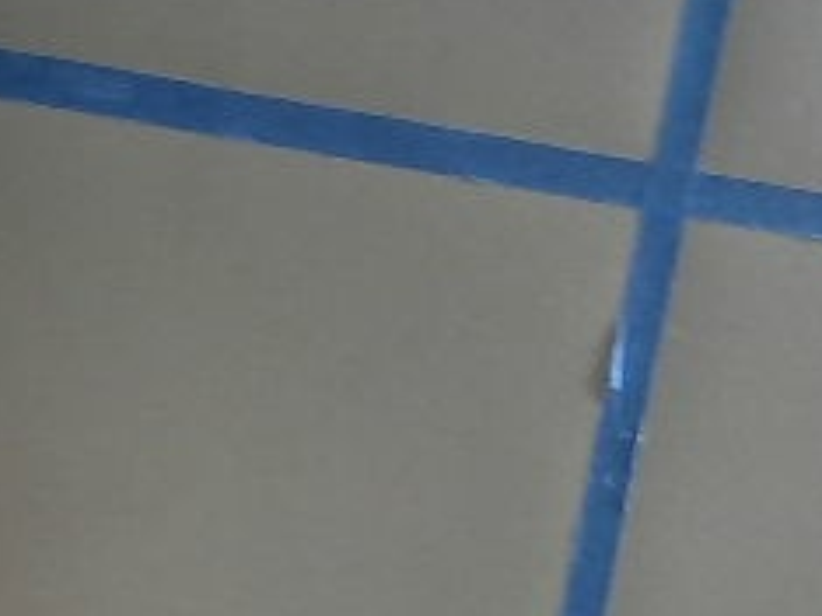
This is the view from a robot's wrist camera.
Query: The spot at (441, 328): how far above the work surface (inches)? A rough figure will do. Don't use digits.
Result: Zero inches
